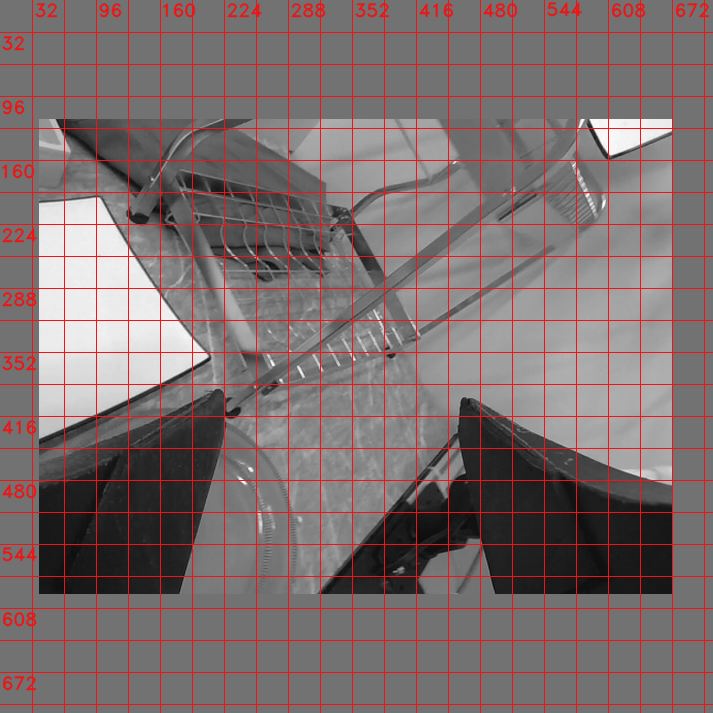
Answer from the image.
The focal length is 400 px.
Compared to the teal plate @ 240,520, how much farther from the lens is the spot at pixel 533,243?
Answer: About 0.303 m further away.
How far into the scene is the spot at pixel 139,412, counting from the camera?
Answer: About 0.379 m.
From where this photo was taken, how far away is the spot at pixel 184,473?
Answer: That's 0.116 m.
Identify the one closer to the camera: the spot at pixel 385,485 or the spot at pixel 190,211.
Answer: The spot at pixel 190,211 sits closer.
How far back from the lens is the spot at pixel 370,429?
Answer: About 0.622 m.
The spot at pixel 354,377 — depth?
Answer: The camera is 0.654 m from the spot at pixel 354,377.
